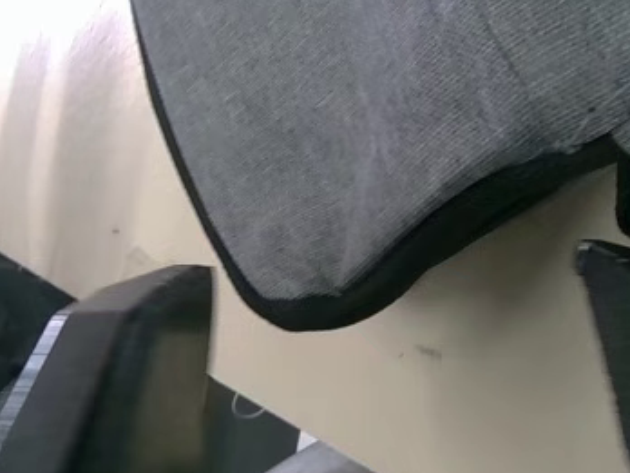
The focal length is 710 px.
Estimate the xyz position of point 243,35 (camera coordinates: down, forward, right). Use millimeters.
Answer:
(-43, 152, -15)

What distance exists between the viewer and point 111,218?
301mm

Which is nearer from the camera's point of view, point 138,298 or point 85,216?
point 138,298

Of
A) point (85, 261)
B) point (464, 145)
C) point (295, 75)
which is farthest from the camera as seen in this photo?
point (85, 261)

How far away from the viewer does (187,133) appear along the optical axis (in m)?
0.172

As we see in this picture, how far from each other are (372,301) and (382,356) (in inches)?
1.56

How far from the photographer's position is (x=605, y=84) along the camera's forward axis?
0.081 meters

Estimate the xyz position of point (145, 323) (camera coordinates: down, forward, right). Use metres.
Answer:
(0.009, 0.076, -0.018)

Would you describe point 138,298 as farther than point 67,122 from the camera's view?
No

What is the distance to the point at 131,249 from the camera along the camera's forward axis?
282mm

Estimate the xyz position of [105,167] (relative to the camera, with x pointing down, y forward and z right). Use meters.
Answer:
(-0.030, 0.310, -0.090)

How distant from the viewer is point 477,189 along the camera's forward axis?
0.100 m

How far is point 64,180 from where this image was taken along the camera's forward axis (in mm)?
347

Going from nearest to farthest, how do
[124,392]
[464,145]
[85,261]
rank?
[124,392]
[464,145]
[85,261]

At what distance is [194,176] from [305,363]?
0.058m

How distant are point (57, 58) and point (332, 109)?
0.294 m

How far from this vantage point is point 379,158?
0.382 feet

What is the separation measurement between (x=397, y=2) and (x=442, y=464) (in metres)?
0.095

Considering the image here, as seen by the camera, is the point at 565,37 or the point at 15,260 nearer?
the point at 565,37

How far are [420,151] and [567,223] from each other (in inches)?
1.49

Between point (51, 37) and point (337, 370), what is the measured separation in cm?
29.5

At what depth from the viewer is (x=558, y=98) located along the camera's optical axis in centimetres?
8.6

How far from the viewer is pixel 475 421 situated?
0.474ft
